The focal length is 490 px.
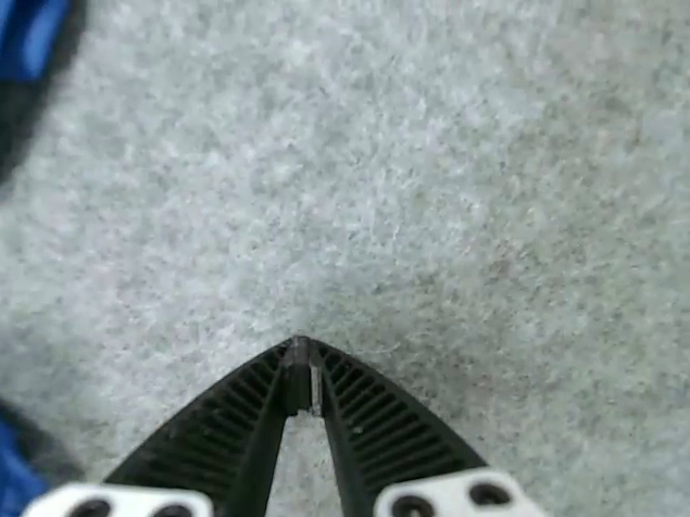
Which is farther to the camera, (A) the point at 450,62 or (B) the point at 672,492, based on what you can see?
(B) the point at 672,492

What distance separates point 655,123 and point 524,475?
94 mm

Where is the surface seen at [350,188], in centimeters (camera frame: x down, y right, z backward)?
(-1.6, 0.1, -11.1)

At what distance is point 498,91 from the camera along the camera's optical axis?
10.8 cm

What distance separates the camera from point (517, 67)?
107mm

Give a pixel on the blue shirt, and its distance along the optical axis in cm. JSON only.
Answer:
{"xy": [28, 30], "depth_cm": 9.1}

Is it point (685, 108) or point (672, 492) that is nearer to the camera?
point (685, 108)

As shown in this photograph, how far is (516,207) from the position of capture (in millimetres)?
115

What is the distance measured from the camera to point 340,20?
0.102 metres

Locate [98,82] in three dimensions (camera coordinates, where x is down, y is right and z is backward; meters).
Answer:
(-0.037, -0.051, -0.102)

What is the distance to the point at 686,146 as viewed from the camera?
0.115 m

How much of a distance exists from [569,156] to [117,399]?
0.397 ft

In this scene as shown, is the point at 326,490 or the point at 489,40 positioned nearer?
the point at 489,40

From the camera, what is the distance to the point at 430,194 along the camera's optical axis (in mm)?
113

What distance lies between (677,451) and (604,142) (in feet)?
0.290

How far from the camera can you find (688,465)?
139 mm

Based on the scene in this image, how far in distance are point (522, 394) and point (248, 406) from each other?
7.2cm

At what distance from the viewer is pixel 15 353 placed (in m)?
0.116
